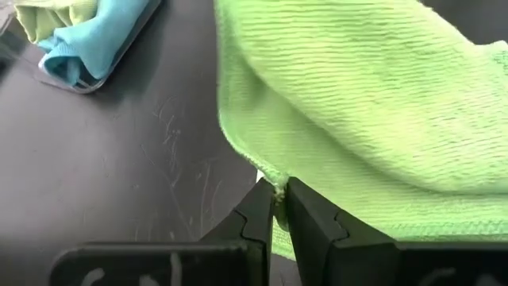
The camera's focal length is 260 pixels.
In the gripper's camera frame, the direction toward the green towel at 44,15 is up.
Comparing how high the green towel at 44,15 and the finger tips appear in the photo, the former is higher.
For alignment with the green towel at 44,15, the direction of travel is left.
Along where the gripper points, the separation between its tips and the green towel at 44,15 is 23.7 centimetres.
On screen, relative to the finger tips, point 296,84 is higher.
